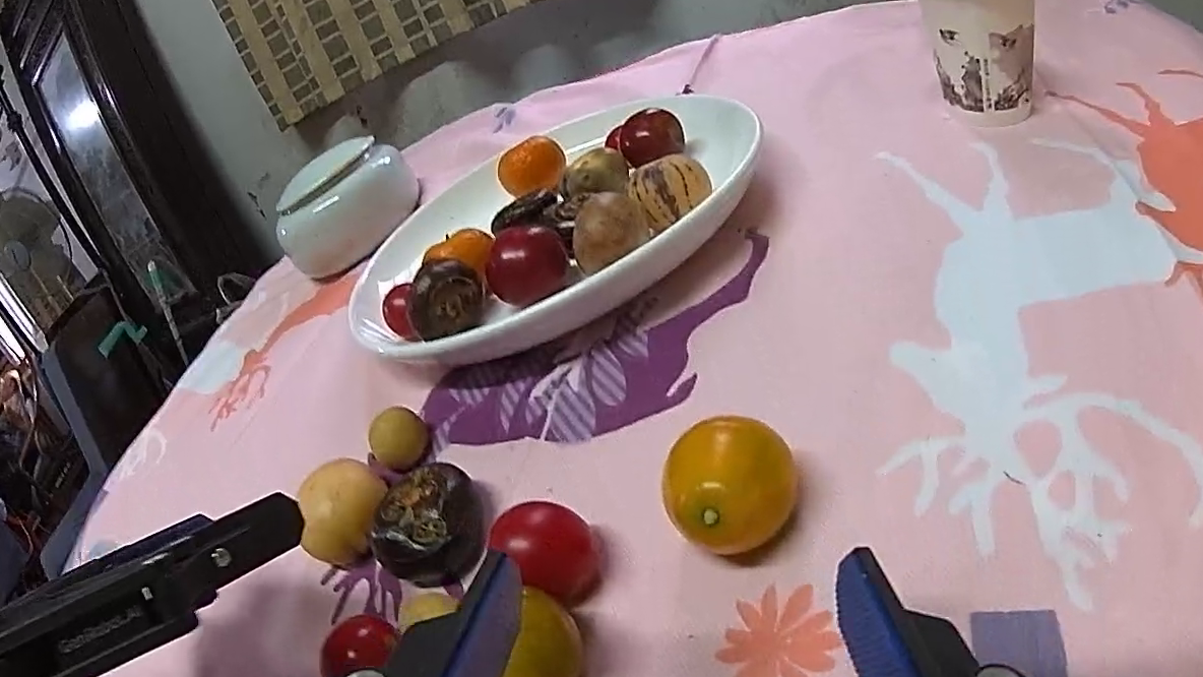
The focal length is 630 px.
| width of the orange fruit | 37 millimetres |
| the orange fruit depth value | 157 millimetres |
